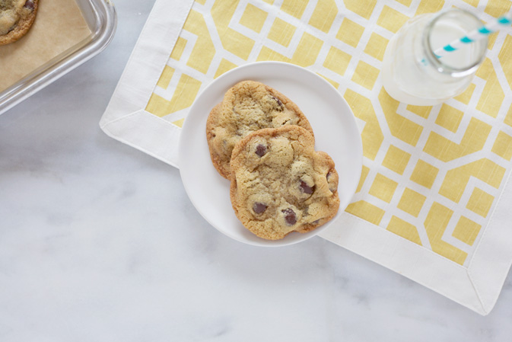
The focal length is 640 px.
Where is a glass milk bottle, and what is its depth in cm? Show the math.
Pixel: (423, 63)
Endpoints: (388, 93), (479, 20)
Apparent size = √((479 - 388)² + (93 - 20)²) = 117 px
True size ≈ 9.4 cm
Depth = focal length · true size / apparent size = 640 · 9.4 / 117 = 51.4 cm
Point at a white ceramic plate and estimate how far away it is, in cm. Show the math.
Pixel: (316, 112)
Endpoints: (183, 183), (348, 104)
Apparent size = √((348 - 183)² + (183 - 104)²) = 183 px
True size ≈ 15.7 cm
Depth = focal length · true size / apparent size = 640 · 15.7 / 183 = 54.9 cm
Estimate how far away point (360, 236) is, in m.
0.581
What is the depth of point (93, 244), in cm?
60.2
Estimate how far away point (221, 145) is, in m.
0.541
